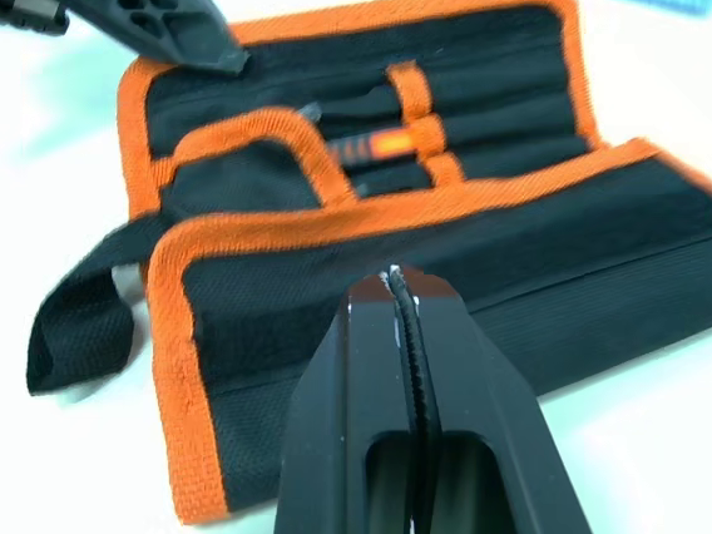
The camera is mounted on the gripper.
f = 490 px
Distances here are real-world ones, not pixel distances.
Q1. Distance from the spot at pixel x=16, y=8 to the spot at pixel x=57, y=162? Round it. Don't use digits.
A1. five centimetres

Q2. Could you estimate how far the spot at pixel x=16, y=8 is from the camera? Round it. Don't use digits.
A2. fourteen centimetres

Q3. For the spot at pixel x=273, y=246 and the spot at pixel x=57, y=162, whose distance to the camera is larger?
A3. the spot at pixel x=57, y=162

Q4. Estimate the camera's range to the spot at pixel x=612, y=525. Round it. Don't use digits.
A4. eleven centimetres

